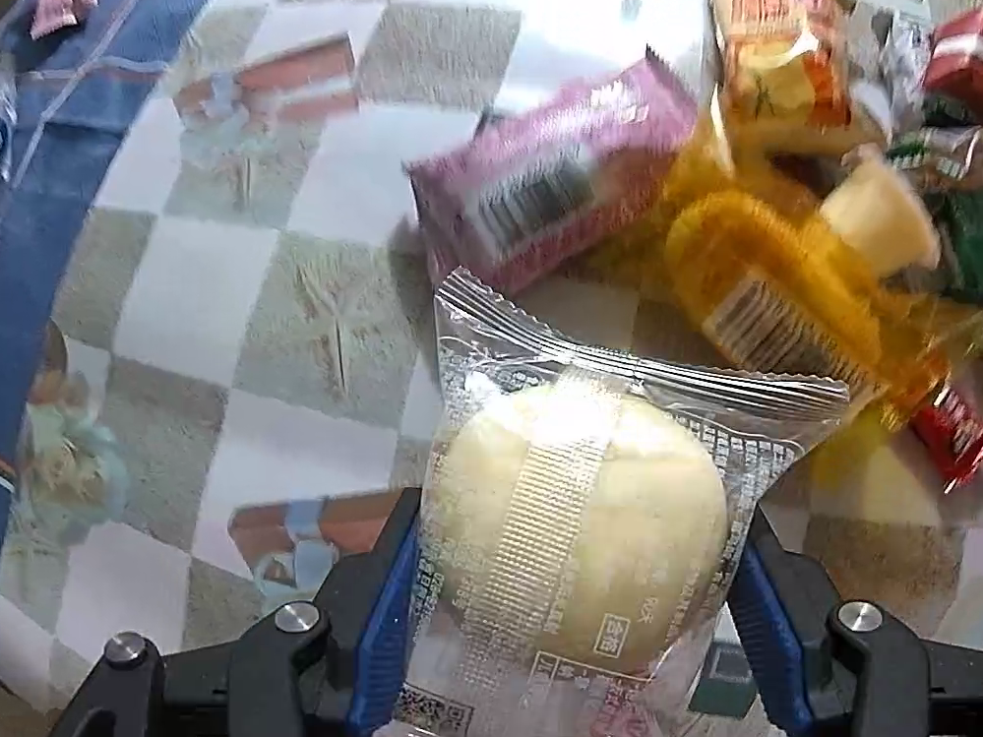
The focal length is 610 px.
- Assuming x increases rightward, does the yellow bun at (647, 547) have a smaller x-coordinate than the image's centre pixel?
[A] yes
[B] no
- [B] no
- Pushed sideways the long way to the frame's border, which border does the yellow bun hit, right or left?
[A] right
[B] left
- [B] left
